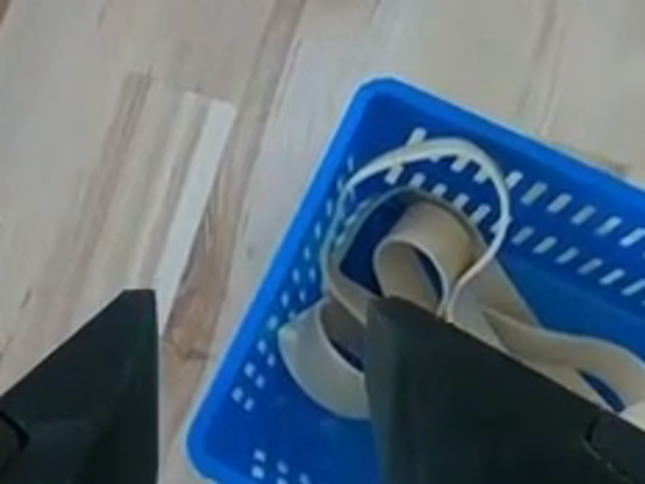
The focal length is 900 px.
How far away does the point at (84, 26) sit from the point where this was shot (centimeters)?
29.8
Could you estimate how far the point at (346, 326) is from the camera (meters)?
0.256
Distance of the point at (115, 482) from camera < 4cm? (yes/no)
No
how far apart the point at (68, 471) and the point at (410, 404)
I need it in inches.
1.5
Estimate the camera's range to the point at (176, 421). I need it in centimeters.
27.8
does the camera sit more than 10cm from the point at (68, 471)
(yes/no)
No
